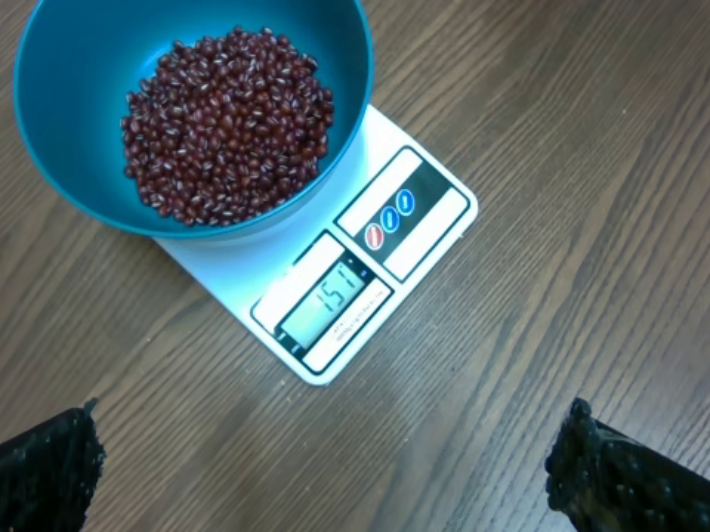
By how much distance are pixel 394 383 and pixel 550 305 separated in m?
0.109

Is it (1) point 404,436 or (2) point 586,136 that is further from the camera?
(2) point 586,136

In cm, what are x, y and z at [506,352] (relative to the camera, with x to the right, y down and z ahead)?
(9.1, 5.2, 29.4)

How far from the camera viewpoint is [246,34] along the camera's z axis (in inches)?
10.62

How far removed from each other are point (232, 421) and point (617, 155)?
29.8 cm

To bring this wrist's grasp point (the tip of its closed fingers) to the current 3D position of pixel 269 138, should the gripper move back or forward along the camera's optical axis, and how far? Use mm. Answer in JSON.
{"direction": "forward", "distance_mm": 163}

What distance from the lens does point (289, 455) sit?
0.278m

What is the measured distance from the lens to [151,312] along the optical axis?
0.293 meters

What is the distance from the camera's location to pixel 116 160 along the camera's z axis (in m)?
0.264

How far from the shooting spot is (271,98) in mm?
260

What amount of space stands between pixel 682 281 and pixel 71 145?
36.1 cm

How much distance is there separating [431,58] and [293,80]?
4.62 inches

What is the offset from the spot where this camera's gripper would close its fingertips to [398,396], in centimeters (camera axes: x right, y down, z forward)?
(3.1, 4.4, 19.2)

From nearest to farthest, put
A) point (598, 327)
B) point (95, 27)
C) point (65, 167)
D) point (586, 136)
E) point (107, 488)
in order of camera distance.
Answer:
1. point (65, 167)
2. point (95, 27)
3. point (107, 488)
4. point (598, 327)
5. point (586, 136)

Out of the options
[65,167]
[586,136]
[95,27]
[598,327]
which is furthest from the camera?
[586,136]

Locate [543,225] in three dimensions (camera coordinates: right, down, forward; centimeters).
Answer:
(12.0, -2.6, 31.1)

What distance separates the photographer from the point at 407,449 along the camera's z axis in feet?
0.923

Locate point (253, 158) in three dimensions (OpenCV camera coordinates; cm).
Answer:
(-5.5, -5.8, 25.6)

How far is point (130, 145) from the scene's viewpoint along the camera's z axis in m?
0.267

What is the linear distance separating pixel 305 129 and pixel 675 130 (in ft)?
0.818

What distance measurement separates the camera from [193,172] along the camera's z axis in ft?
0.839

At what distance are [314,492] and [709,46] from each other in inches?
15.55

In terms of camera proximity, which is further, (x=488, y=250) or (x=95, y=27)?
(x=488, y=250)

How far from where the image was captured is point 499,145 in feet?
1.055

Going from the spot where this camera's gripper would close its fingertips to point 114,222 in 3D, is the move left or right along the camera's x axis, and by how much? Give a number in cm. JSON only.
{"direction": "left", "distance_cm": 9.7}

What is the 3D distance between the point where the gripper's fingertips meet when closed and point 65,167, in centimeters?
19.8
